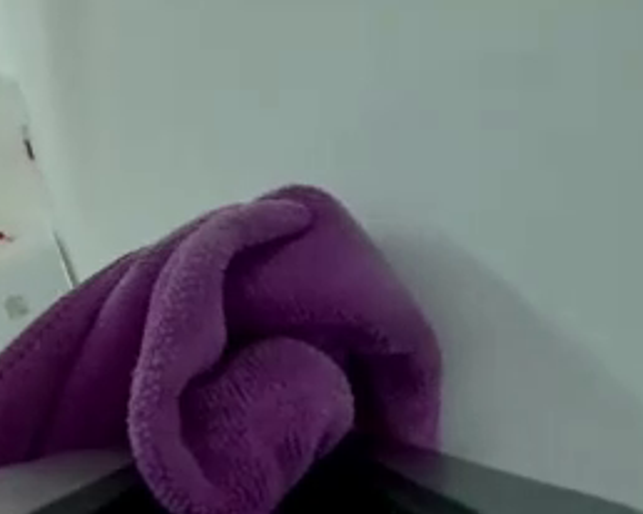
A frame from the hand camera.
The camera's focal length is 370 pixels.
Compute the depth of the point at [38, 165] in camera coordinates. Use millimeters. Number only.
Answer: 804
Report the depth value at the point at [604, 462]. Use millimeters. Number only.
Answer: 93
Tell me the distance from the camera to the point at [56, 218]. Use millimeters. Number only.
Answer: 814
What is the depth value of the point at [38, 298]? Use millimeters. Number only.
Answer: 825
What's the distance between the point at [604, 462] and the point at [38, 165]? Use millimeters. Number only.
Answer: 1124
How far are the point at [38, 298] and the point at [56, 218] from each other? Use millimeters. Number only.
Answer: 221
